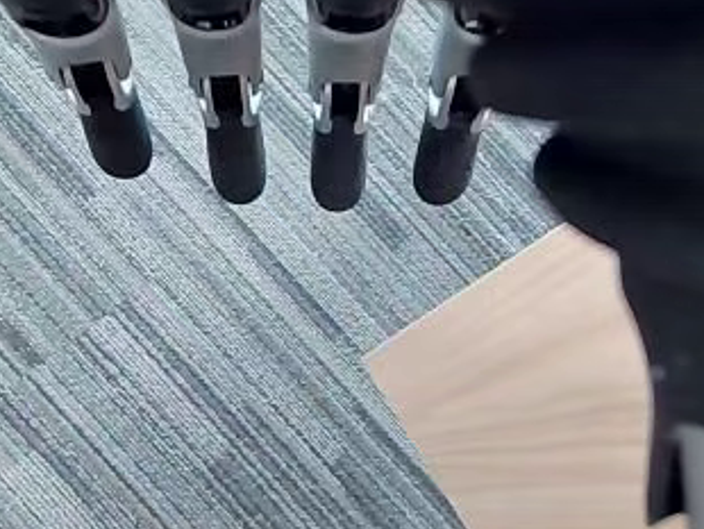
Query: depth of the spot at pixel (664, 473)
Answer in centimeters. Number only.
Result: 7.1
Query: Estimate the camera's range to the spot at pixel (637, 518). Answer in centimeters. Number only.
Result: 38.5
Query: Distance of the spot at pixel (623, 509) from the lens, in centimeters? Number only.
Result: 39.0
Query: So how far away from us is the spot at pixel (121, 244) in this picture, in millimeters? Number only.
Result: 590
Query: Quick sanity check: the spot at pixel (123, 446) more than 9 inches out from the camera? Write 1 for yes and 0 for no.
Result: 1
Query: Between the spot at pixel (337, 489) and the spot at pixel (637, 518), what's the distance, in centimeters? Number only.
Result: 26.3
